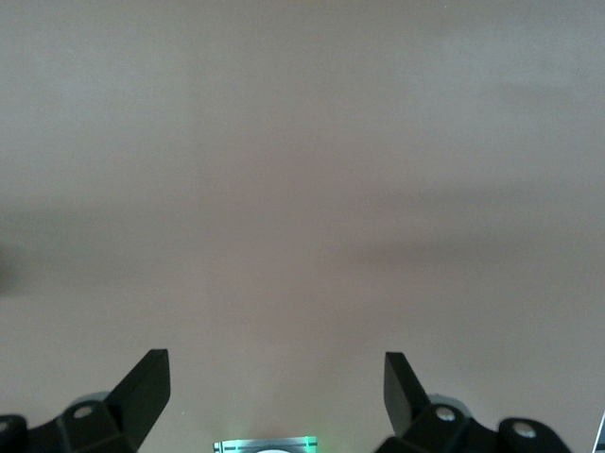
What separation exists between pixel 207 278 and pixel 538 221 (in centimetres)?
54.0

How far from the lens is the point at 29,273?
1.858ft

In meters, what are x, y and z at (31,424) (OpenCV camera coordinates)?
(-0.486, 0.350, 0.647)

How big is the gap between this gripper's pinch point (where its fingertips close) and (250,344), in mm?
488

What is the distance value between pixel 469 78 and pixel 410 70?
0.086 meters

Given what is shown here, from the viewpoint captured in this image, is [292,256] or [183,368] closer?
[292,256]

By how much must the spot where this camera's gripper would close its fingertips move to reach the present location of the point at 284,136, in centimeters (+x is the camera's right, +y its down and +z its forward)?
(-1.9, -19.2, 36.3)

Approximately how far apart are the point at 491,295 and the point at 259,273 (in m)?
0.394

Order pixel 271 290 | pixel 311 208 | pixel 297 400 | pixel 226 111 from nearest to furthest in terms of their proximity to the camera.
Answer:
pixel 226 111 → pixel 311 208 → pixel 271 290 → pixel 297 400

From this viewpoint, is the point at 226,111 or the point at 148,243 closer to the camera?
the point at 226,111

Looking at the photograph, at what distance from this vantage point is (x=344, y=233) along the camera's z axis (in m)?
0.574

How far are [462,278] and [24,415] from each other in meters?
0.798

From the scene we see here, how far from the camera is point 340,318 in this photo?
2.028 ft

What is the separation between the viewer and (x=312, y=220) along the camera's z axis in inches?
22.27

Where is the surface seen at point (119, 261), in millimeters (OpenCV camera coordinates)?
(-289, 53, 569)

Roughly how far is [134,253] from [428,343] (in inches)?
20.31

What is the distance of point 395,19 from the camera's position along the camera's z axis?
1.604 ft

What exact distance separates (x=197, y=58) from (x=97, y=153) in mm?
197

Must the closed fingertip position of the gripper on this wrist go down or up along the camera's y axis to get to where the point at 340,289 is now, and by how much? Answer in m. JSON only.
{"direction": "down", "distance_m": 0.041}

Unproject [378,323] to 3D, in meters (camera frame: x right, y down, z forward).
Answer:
(0.126, 0.163, 0.625)

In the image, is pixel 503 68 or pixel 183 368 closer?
pixel 503 68

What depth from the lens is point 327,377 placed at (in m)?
0.652

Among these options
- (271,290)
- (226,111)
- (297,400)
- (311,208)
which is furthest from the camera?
(297,400)

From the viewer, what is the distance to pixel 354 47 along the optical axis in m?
0.497

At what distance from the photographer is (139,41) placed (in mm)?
480

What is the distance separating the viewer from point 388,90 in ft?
1.690

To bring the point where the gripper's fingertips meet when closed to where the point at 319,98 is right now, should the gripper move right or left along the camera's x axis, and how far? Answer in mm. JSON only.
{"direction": "right", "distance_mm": 32}
